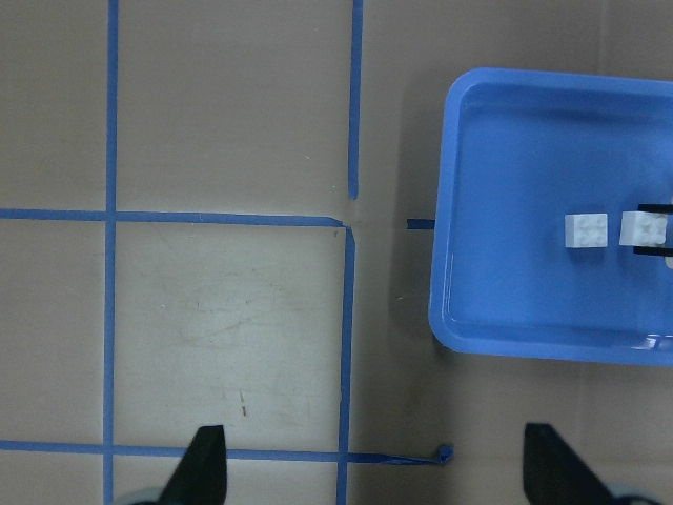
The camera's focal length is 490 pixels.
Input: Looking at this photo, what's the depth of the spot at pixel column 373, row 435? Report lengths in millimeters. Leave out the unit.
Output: 496
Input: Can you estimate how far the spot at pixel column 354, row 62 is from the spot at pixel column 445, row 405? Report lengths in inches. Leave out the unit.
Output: 13.9
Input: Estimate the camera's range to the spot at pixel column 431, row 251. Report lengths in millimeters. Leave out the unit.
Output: 485
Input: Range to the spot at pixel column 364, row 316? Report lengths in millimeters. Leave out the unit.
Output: 490
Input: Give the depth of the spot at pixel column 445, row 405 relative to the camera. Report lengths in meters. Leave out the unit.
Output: 0.494
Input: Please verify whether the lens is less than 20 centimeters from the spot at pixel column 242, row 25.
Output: No
